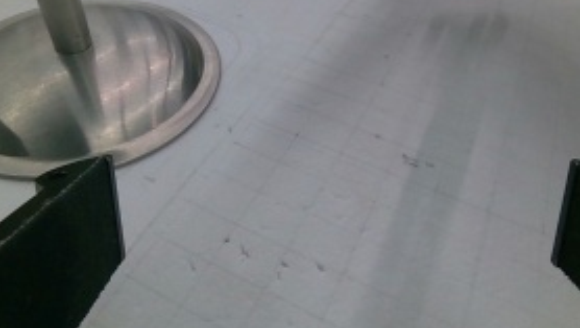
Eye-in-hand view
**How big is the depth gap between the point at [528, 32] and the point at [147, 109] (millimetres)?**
about 90 millimeters

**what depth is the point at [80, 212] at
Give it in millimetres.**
about 81 millimeters

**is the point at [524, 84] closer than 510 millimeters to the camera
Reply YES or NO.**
YES

